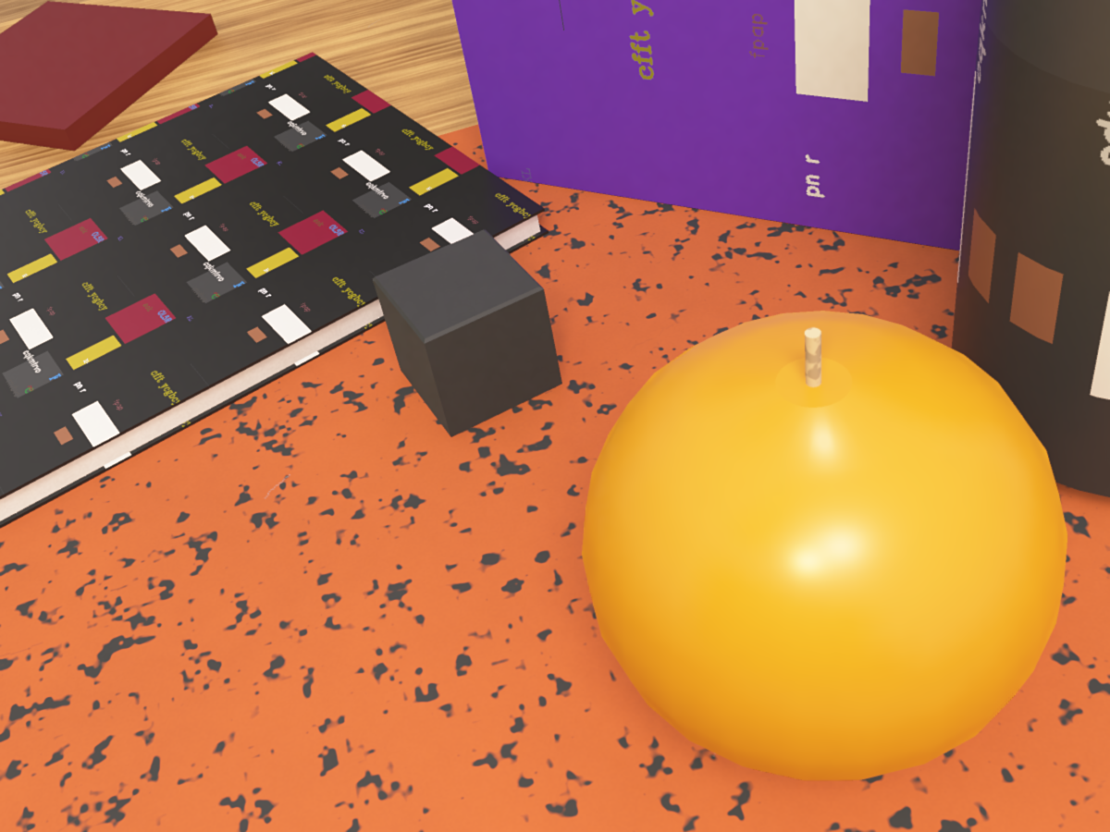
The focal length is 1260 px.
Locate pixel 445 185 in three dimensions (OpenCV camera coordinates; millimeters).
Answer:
(-34, -72, 389)

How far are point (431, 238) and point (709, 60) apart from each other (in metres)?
0.094

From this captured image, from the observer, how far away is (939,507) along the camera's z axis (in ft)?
0.616

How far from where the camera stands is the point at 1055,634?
0.821 feet

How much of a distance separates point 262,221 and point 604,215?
10.6 cm

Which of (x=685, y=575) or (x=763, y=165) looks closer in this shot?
(x=685, y=575)

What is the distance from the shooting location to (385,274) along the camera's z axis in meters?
0.318

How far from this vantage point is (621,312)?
345 millimetres

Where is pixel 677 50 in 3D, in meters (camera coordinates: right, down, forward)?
(0.033, -0.099, 0.341)

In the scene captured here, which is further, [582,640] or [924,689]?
[582,640]

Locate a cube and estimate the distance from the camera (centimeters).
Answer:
(469, 331), 30.1 centimeters

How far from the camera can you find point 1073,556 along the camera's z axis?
0.263 m

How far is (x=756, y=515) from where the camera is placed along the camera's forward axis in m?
0.190

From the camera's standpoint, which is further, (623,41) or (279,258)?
(279,258)

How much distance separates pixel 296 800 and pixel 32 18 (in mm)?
416

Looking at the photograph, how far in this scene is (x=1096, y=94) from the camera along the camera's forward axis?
21.1 centimetres

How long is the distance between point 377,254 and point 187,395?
0.071 m

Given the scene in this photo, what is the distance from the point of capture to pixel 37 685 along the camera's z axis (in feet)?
0.918
